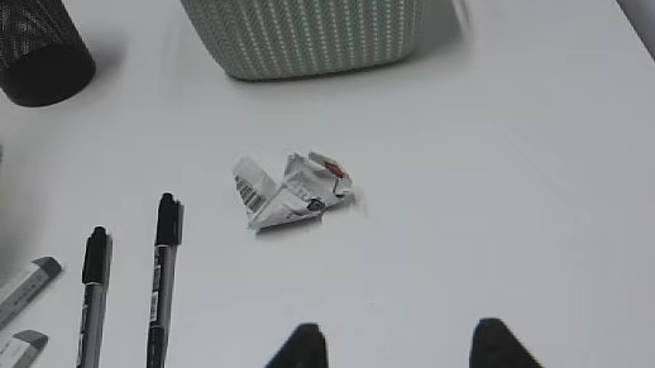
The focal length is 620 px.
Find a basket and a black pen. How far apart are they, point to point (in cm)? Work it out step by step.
Basket: pixel (271, 19), depth ≈ 47.3 cm
Black pen: pixel (167, 239), depth ≈ 42.4 cm
Offset across the image ≈ 17.7 cm
Depth offset = 47.3 - 42.4 = 4.9 cm
Total distance = √(offset across the image² + depth offset²) = √(17.7² + 4.9²) = 18.4 cm
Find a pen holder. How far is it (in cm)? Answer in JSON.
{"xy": [46, 62], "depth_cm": 50.8}
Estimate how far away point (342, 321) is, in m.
0.383
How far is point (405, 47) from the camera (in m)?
0.521
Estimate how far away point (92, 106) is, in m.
0.521
